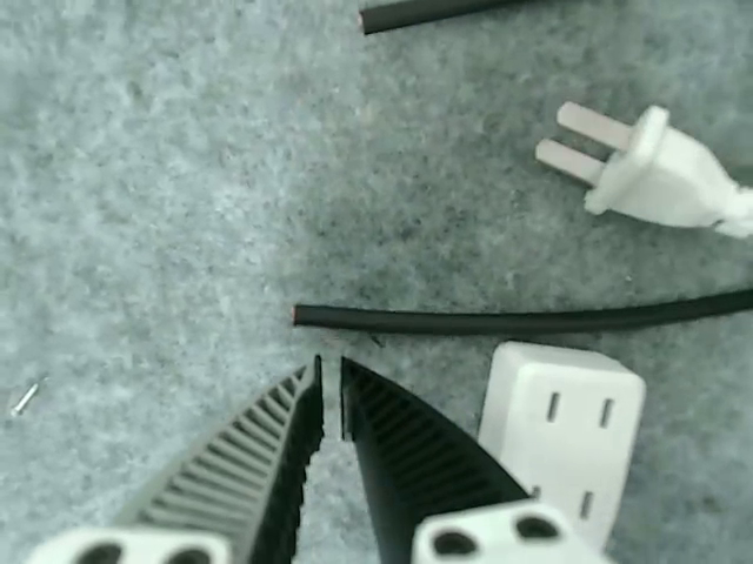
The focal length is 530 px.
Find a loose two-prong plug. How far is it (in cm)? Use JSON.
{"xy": [653, 176], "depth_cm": 10.5}
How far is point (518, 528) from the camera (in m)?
0.074
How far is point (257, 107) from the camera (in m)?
0.119
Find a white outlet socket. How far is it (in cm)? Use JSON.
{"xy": [565, 429], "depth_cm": 11.6}
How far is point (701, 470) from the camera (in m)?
0.143
